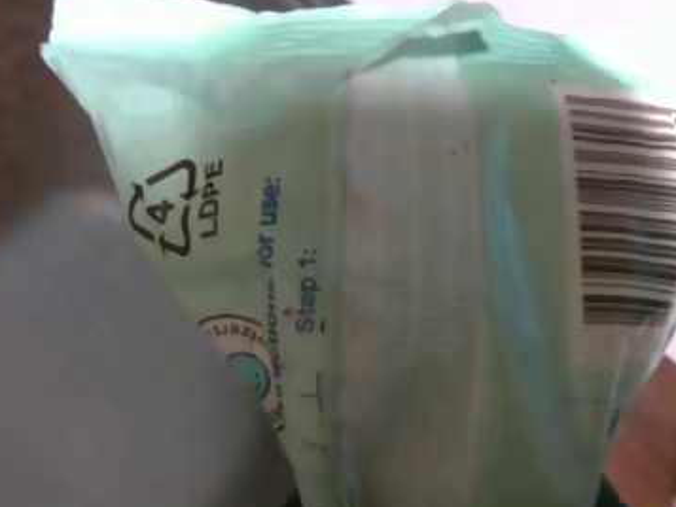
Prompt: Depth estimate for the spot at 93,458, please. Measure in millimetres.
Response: 420 mm

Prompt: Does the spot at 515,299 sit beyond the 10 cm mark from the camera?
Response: no

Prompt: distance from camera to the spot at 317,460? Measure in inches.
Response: 2.6 in

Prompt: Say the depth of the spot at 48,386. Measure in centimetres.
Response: 43.2 cm

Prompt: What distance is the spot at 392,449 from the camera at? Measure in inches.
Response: 2.5 in

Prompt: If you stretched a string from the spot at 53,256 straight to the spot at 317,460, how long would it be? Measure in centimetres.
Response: 45.3 cm

